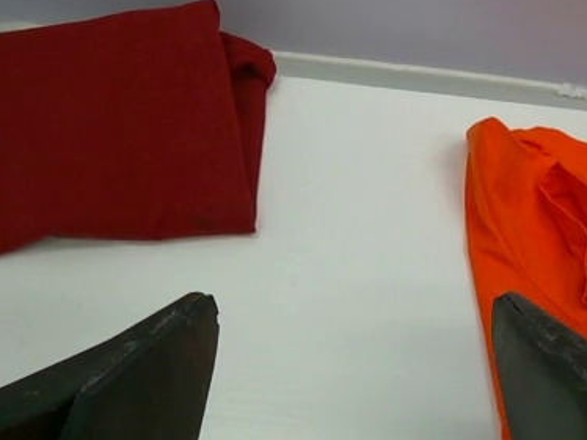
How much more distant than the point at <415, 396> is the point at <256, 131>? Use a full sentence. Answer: Subtracting the depth of the point at <415, 396> from that of the point at <256, 131> gives 12.0 cm.
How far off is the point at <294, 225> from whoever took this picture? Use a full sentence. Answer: The point at <294, 225> is at a depth of 49.5 cm.
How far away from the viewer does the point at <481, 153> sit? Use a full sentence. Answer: The range from the camera to the point at <481, 153> is 49.8 cm.
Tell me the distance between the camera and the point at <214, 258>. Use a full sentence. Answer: The z-distance from the camera to the point at <214, 258> is 47.9 cm.
